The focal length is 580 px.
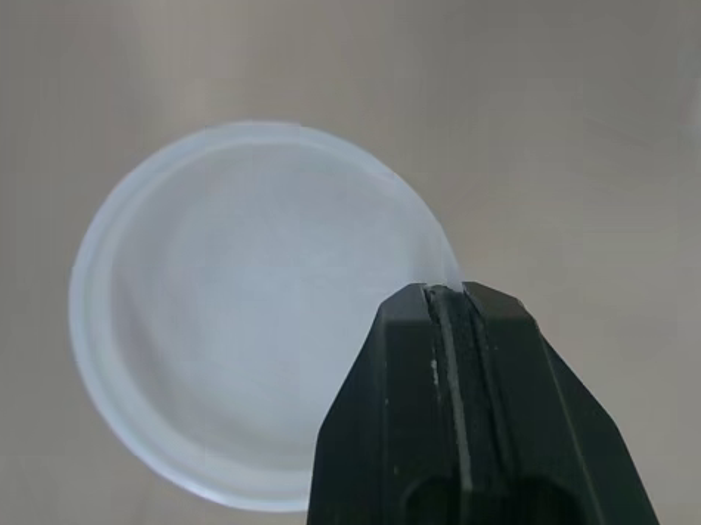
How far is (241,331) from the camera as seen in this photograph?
0.115 meters

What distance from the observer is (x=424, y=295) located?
0.083m

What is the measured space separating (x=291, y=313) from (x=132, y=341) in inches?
1.15

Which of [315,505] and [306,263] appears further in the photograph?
[306,263]

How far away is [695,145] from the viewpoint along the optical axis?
0.151 meters

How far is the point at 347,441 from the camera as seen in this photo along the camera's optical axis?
0.063 m

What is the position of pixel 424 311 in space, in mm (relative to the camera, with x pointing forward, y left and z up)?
(76, -10, -6)

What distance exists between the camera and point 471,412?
6.2 cm

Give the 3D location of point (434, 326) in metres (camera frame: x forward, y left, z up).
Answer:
(0.073, -0.011, -0.008)

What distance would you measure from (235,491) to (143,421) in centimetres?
2.1

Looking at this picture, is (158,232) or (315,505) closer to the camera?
(315,505)

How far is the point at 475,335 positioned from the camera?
7.1 centimetres

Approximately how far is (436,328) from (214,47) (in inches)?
4.63

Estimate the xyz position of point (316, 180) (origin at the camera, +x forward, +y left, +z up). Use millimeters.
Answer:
(108, 6, 15)

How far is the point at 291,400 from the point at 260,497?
18 millimetres

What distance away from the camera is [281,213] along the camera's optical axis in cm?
11.1

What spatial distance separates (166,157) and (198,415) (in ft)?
0.158

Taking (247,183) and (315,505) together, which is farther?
(247,183)

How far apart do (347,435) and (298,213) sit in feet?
0.184

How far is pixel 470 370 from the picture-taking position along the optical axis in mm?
66

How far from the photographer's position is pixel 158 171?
0.105 metres
